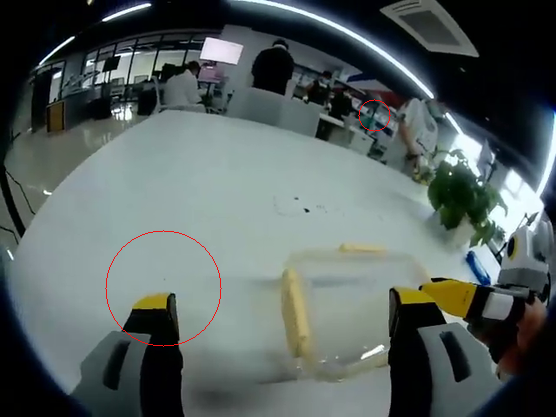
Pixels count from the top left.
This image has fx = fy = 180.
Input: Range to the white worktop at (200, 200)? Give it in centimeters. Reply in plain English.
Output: Around 25.6 cm.
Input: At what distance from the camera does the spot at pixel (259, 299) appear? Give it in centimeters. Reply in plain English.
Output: The camera is 16.9 cm from the spot at pixel (259, 299).
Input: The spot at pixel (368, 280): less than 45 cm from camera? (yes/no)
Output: Yes.
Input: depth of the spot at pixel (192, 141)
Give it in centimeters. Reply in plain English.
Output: Depth: 41.6 cm.
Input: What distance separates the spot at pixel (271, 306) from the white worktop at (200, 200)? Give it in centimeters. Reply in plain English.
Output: Straight line: 18.1 cm.
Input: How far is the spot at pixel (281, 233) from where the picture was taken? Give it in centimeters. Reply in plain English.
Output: About 25.7 cm.
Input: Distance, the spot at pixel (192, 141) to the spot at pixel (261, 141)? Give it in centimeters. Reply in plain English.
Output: I'd say 22.1 cm.
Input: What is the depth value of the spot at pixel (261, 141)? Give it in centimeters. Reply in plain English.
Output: Depth: 55.4 cm.
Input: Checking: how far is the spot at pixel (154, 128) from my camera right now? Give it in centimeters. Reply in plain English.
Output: Somewhere near 42.9 cm.
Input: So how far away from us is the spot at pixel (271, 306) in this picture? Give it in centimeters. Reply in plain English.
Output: It's roughly 16.7 cm from the lens.
